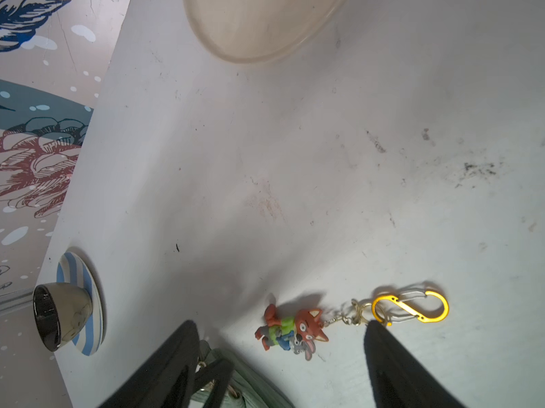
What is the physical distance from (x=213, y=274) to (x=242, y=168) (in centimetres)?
13.1

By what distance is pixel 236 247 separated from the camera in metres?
0.264

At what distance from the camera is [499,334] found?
0.493 ft

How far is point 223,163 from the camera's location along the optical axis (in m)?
0.262

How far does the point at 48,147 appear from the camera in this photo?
17.68 inches

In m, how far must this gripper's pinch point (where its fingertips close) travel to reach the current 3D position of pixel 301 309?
0.141

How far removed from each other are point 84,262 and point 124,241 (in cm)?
16.8

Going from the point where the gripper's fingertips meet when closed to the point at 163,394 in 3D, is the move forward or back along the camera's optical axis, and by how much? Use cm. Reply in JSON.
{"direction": "back", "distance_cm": 2.3}

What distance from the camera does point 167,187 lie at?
31.8cm

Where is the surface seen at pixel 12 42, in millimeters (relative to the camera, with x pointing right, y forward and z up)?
(-361, 329, 210)

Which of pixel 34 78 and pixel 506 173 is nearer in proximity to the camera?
pixel 506 173

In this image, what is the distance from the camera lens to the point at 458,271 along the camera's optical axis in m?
0.159

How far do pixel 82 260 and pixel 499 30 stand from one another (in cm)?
63.6

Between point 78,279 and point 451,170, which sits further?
point 78,279

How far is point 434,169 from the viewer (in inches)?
6.31

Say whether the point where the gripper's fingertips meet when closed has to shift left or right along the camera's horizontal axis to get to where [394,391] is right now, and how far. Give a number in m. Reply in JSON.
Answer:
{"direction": "right", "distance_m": 0.036}

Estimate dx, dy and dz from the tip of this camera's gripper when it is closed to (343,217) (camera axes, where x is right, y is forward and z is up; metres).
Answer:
(0.058, 0.102, 0.039)

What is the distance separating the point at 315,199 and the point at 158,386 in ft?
0.550

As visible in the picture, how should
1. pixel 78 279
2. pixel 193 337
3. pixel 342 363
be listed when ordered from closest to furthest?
pixel 193 337 < pixel 342 363 < pixel 78 279

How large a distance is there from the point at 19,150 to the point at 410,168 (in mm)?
621

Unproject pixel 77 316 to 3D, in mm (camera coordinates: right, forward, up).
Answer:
(-350, 426, -188)

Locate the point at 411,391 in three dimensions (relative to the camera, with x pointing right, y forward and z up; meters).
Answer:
(0.039, 0.063, -0.049)

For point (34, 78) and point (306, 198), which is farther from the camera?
point (34, 78)

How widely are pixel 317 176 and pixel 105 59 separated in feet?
1.381

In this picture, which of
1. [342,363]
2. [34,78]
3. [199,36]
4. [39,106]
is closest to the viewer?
[342,363]

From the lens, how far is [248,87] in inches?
9.24

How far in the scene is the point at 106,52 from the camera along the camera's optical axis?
15.13 inches
